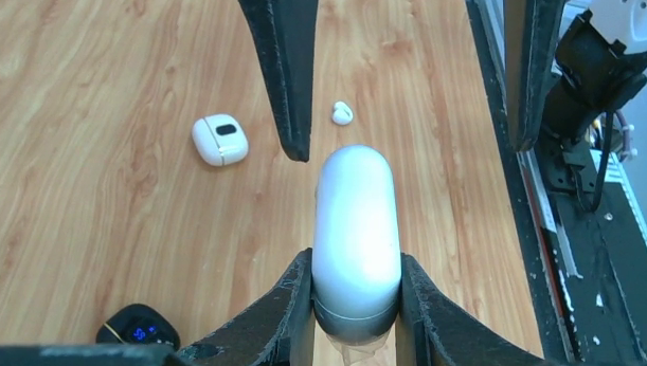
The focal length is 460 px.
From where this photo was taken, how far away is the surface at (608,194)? Roughly 50.1 cm.
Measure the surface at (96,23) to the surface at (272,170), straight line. About 26.6 cm, straight-line.
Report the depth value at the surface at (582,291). Depth: 42.3 cm.
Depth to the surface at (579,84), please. It's 45.8 cm away.
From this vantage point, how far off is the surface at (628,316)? Roughly 41.2 cm from the viewpoint.
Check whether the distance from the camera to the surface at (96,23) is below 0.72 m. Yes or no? yes
